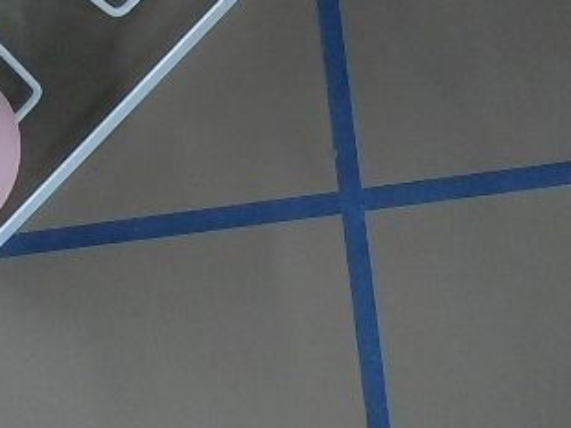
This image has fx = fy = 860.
Q: From this vantage point, how far off is point [400, 10], in inches? Use a full sentence.
A: The z-distance from the camera to point [400, 10] is 15.2 inches.
Q: From this vantage point, how far off is point [216, 259], in inches? Use a full sentence.
A: The z-distance from the camera to point [216, 259] is 15.1 inches.
Q: From this vantage point, how far off is point [384, 128], in inches? Use a full sentence.
A: The z-distance from the camera to point [384, 128] is 15.1 inches.
Q: From this vantage point, how far off is point [407, 15], in inches? Use a full sentence.
A: The z-distance from the camera to point [407, 15] is 15.2 inches.
Q: From this vantage point, how far off is point [139, 294], in inches? Use a full sentence.
A: The z-distance from the camera to point [139, 294] is 15.1 inches.
Q: From this vantage point, how far off is point [251, 231], in inches? Use a full sentence.
A: The z-distance from the camera to point [251, 231] is 15.1 inches.
Q: How much is the distance from point [407, 15] to point [251, 231], in inches? Use a full sentence.
A: Point [407, 15] and point [251, 231] are 4.6 inches apart.
Q: distance camera point [512, 318]
(in inches) Use a full sentence.
A: The range from the camera to point [512, 318] is 14.7 inches.
